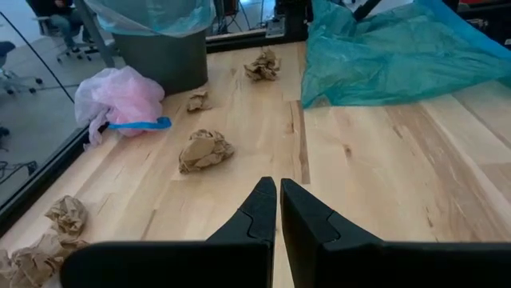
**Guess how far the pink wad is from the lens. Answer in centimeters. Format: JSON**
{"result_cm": 40.2}

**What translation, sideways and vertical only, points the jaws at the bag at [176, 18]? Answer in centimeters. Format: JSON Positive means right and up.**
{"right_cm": -14.9, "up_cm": 11.0}

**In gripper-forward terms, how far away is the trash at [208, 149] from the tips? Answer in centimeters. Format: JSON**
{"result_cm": 20.1}

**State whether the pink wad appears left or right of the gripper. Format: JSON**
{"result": "left"}

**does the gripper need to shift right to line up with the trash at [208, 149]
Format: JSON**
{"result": false}

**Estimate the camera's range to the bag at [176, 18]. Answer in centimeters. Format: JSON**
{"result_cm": 43.6}

